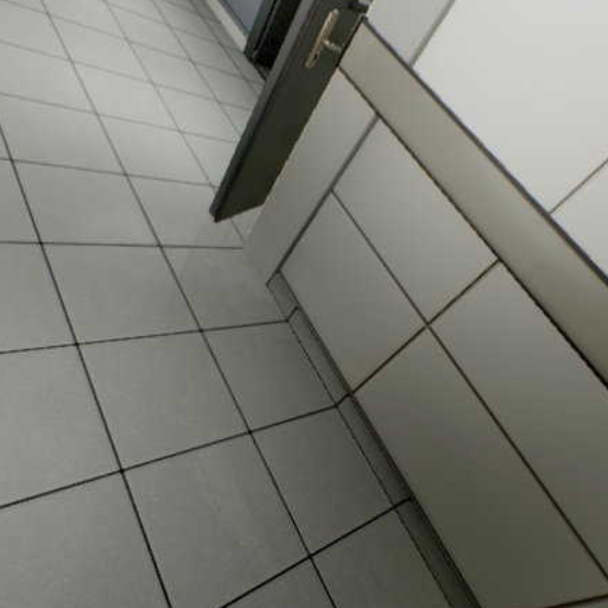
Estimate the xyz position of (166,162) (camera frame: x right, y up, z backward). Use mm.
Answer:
(-776, 777, -2628)

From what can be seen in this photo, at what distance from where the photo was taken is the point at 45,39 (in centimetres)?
283

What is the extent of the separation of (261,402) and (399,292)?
714 mm

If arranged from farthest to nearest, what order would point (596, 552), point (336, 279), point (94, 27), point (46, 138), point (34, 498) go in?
point (94, 27) > point (46, 138) > point (336, 279) > point (596, 552) > point (34, 498)

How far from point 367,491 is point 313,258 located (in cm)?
106

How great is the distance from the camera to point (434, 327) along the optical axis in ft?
5.42

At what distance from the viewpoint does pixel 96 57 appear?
9.83 ft

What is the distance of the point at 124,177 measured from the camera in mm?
2346

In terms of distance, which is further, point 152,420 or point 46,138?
point 46,138

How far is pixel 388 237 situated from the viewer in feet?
5.88

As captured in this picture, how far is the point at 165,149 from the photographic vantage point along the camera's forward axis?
106 inches

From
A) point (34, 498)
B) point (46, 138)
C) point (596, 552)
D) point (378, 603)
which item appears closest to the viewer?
point (34, 498)

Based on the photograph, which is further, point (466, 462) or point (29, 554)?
point (466, 462)

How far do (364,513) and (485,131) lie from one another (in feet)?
4.70

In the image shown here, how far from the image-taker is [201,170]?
2755mm

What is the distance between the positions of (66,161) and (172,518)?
175 cm

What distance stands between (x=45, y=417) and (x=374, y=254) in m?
1.32

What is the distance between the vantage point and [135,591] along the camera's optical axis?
115 cm

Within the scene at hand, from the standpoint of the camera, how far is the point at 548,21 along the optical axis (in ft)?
4.47

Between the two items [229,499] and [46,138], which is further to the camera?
[46,138]

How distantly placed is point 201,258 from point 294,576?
148 centimetres

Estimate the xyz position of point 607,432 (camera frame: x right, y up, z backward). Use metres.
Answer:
(0.87, -0.37, -1.25)

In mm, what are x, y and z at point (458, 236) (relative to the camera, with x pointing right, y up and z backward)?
(528, 220, -1577)
